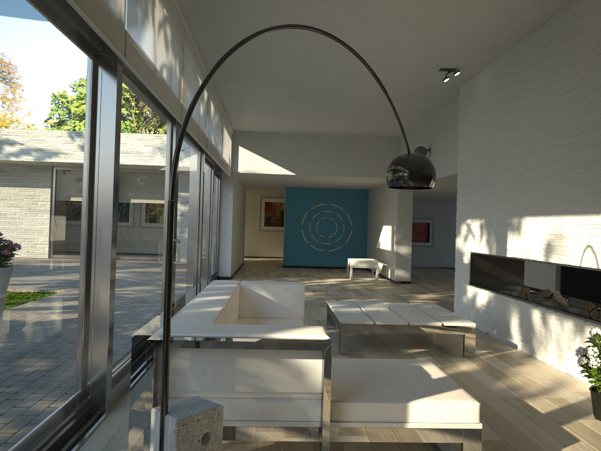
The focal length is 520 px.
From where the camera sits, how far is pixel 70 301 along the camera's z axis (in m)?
2.78

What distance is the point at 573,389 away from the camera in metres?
3.81

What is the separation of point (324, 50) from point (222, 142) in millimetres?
3611

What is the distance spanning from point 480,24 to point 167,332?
4.32 metres

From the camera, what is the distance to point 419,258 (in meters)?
15.5

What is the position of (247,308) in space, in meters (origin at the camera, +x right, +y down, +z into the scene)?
(-0.43, 0.73, 4.24)

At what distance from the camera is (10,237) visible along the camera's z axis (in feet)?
6.99

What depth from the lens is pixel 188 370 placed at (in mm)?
2247

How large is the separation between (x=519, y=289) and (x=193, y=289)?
3.62m

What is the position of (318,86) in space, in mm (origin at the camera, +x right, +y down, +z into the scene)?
(253, -1808, 7122)

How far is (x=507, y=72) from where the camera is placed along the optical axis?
550cm

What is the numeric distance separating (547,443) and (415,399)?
102 cm

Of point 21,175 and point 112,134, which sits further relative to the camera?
point 112,134

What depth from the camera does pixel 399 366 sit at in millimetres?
2892

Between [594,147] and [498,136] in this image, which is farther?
[498,136]

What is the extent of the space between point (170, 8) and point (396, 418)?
12.0 ft

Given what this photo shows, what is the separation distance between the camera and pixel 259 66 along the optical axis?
248 inches

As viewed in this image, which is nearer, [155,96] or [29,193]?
[29,193]

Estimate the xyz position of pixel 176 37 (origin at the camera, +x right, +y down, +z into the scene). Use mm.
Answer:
(-1103, -1615, 4648)

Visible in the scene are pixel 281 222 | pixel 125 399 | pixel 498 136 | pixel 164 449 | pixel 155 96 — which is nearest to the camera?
pixel 164 449

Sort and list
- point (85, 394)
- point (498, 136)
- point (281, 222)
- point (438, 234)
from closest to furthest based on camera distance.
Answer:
1. point (85, 394)
2. point (498, 136)
3. point (438, 234)
4. point (281, 222)

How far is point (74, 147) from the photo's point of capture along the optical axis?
2783 millimetres

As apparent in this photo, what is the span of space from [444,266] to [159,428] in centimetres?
1454
